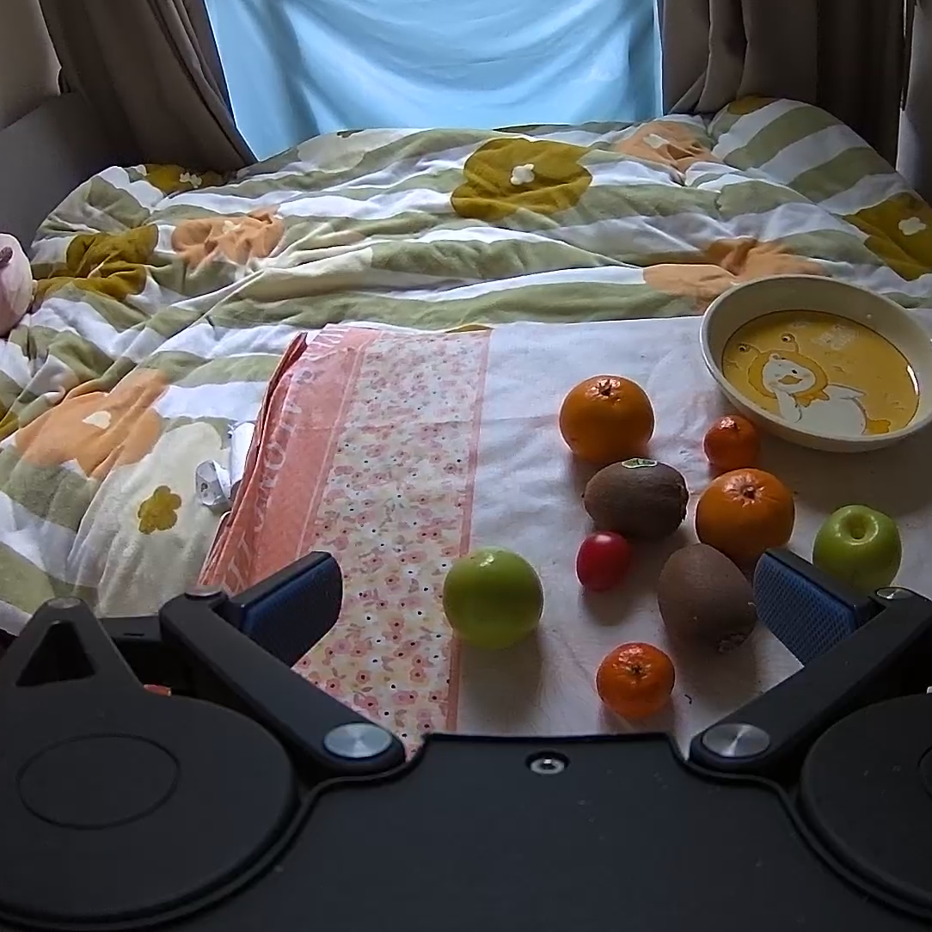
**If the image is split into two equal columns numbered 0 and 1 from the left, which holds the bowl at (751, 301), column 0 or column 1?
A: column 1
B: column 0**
A

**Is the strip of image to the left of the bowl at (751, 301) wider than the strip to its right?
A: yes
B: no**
A

